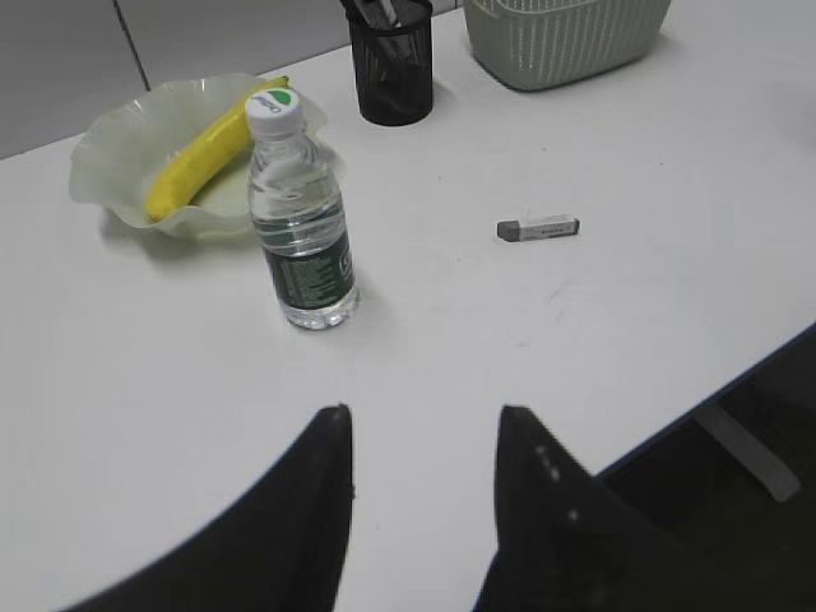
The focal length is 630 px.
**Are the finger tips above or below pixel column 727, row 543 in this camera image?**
above

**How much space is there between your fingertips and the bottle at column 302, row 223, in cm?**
27.8 cm

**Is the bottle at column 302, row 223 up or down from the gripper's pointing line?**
down

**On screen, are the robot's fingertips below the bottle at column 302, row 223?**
yes

